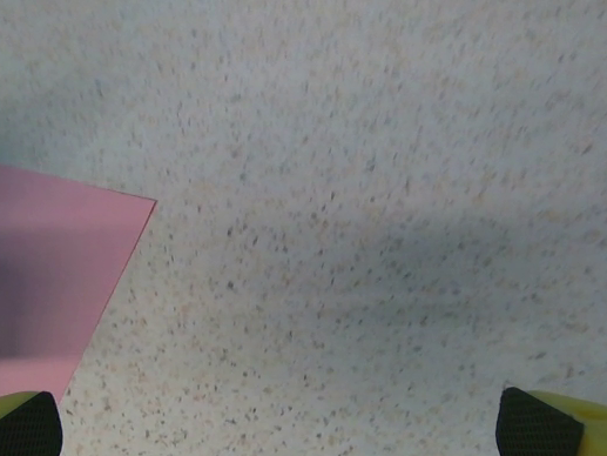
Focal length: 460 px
1. If we only count the gripper's forward direction, how far is the sheet at (x=13, y=275) from the fingertips? Tell me briefly.
Something like 0.17 m.
2. How far left or right of the fingertips is the sheet at (x=13, y=275)? Tell me briefly.
I'd say 0.16 m to the left.
